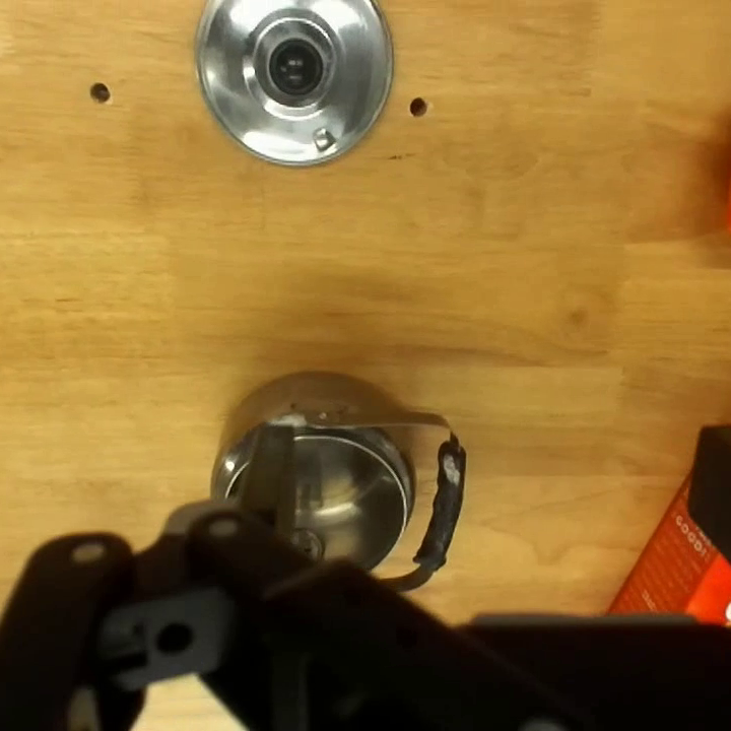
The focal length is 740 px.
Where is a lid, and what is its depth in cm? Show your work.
Position in the image: (293, 54)
Opposite edges: (200, 82), (390, 82)
Size in pixels = 390 − 200 = 190 px
True size ≈ 9.1 cm
Distance from the camera = focal length × true size / size in pixels = 740 × 9.1 / 190 = 35.4 cm
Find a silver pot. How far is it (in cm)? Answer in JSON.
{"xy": [351, 424], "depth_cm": 37.7}
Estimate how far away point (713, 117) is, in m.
0.39
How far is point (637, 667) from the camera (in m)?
0.09
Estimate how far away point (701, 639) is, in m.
0.09
